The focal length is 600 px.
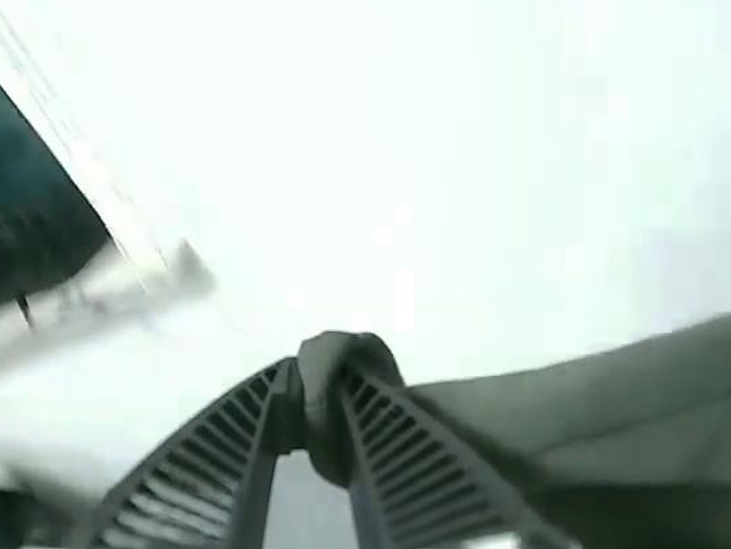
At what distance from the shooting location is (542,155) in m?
0.488

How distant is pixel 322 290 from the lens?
1.944 feet

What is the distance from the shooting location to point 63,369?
0.706 meters

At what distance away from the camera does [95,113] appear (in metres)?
0.526

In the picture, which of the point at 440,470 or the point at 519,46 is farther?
the point at 519,46

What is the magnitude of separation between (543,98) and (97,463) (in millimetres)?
703

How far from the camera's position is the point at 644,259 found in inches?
20.60

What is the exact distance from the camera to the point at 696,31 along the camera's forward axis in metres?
0.425

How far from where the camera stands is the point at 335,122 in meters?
0.498

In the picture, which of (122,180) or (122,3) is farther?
(122,180)

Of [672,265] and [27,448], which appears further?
[27,448]

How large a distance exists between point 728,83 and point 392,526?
0.469m

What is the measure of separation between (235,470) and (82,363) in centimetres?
67.7

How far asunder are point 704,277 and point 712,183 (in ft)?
0.284

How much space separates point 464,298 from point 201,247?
25.8cm

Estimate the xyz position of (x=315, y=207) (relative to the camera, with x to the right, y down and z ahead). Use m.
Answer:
(-0.045, -0.061, 0.544)

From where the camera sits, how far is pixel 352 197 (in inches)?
20.97

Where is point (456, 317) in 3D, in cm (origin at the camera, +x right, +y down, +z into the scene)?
(8.8, 4.1, 58.5)

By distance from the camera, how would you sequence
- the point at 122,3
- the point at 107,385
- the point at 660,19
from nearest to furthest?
the point at 660,19
the point at 122,3
the point at 107,385

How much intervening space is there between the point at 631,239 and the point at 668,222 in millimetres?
31

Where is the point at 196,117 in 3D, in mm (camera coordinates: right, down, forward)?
(-144, -134, 513)

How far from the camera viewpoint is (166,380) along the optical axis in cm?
69.4

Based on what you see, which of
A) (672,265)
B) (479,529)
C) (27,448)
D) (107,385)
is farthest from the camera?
(27,448)
